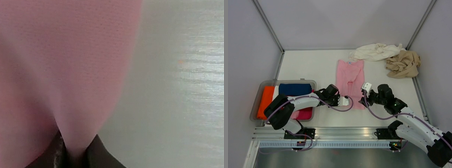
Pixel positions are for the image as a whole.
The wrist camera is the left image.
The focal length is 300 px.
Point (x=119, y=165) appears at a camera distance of 97 millimetres.
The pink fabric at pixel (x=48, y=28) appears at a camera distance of 124 millimetres.
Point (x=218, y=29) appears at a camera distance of 131 millimetres.
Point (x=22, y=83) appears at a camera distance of 136 millimetres.
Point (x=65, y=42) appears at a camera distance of 125 millimetres.
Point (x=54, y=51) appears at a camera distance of 126 millimetres.
